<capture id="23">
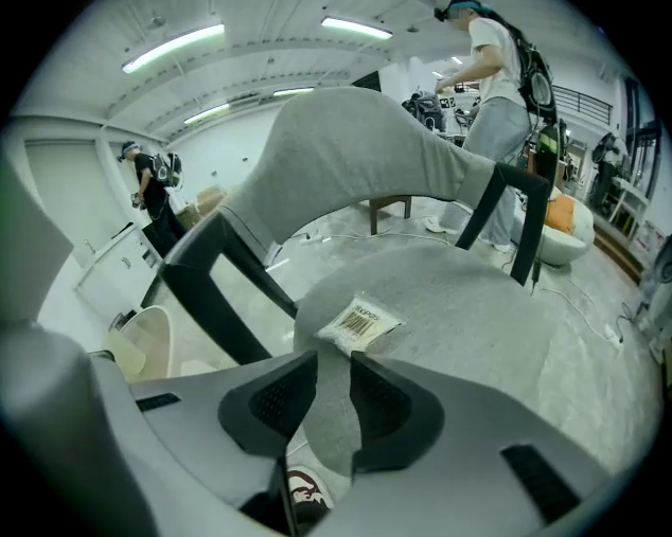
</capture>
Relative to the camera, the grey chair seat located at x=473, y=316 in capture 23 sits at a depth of twenty centimetres.
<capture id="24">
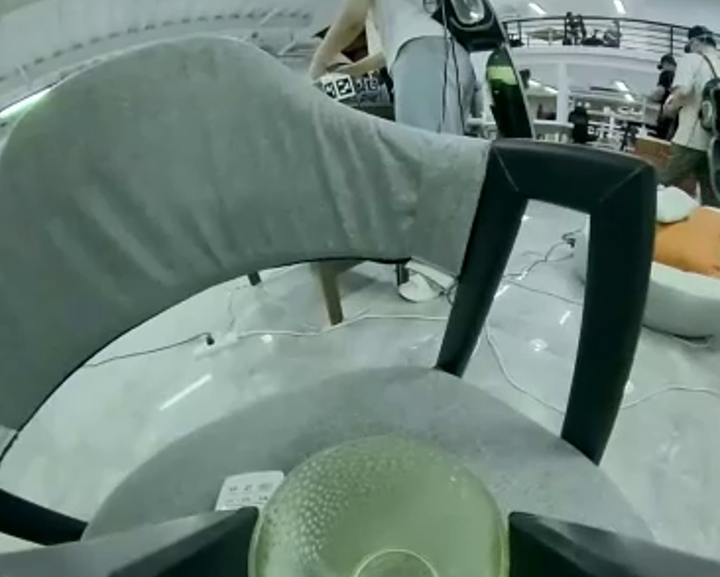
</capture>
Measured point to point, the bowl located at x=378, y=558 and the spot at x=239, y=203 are thirty-one centimetres apart.
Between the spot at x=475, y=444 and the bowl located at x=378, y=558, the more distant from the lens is the spot at x=475, y=444.
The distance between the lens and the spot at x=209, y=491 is nineteen centimetres.
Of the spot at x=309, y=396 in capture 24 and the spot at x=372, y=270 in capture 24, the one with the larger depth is the spot at x=372, y=270 in capture 24.
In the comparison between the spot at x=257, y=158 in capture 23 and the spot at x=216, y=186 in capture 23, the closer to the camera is the spot at x=216, y=186 in capture 23.
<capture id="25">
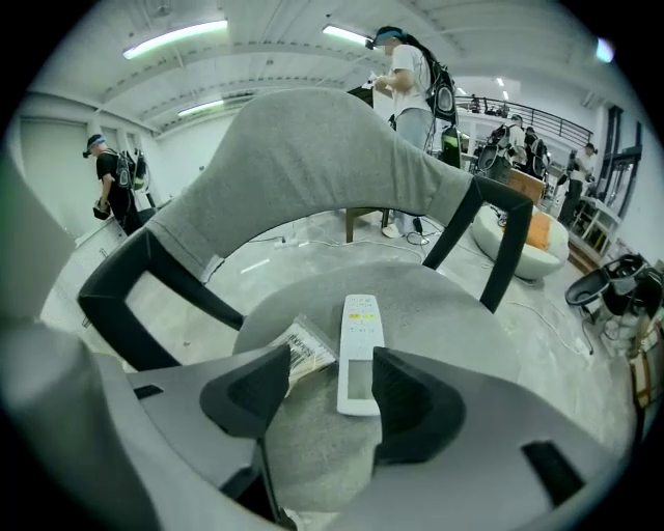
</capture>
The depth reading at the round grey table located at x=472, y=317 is twenty-one centimetres.
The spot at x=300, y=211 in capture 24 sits thirty centimetres from the camera.
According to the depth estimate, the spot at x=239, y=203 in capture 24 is thirty centimetres from the camera.
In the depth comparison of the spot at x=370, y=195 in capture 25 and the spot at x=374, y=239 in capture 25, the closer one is the spot at x=370, y=195 in capture 25.
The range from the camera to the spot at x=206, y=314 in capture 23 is twelve centimetres.
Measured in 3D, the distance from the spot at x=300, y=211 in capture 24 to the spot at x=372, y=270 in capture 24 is one hundred thirty centimetres.
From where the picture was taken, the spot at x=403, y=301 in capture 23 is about twenty-four centimetres away.
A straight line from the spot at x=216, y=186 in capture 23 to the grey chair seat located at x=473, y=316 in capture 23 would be four hundred twenty-nine centimetres long.
